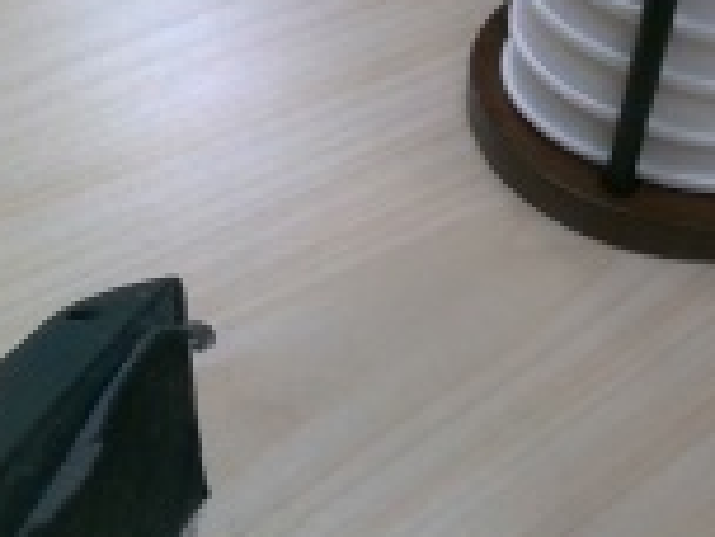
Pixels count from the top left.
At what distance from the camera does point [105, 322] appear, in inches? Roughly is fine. Along the camera's viewing axis, point [105, 322] is 4 in out.
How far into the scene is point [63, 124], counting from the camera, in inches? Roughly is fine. Point [63, 124] has a depth from the camera of 10 in.
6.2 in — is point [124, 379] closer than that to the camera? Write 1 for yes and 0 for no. 1
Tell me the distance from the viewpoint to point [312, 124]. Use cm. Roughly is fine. From the viewpoint of this photo, point [312, 124] is 26 cm away.
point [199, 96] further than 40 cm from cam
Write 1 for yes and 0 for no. 0
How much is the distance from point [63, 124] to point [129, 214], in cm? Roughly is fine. As the crow flies, point [63, 124] to point [129, 214] is 4 cm.
